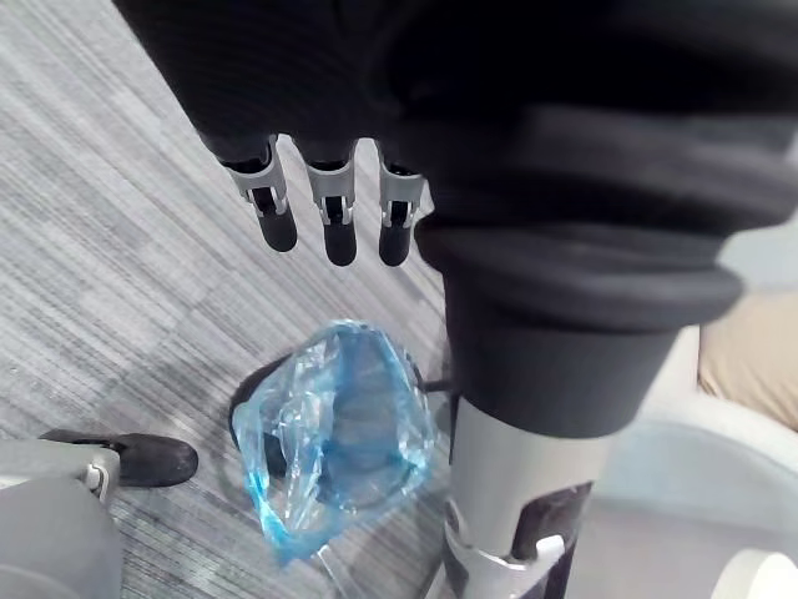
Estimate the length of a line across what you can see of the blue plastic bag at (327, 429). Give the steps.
Real span ≈ 20.4 cm
Edges: (286, 359), (377, 515)
Apparent span = √((377 − 286)² + (515 − 359)²) = 181 px
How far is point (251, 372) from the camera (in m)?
0.62
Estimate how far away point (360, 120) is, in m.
0.07
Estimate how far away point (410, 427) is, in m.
0.51
